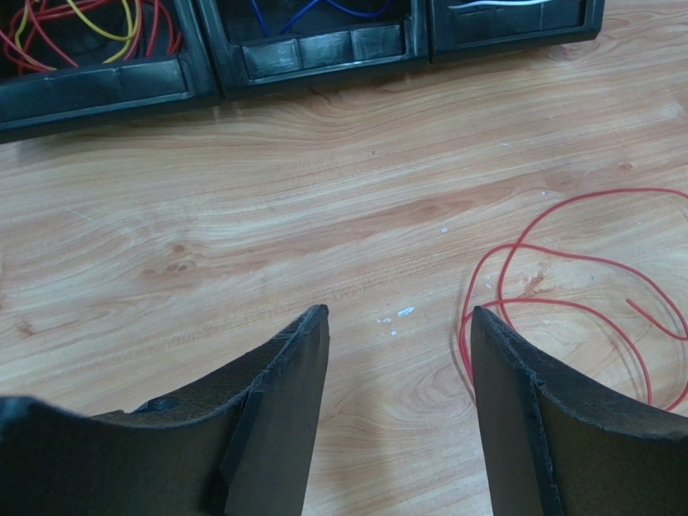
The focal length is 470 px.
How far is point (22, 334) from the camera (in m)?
0.22
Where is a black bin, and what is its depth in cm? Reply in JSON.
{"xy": [313, 41], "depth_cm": 25.3}
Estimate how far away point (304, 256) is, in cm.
25.5
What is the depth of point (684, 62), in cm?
34.4
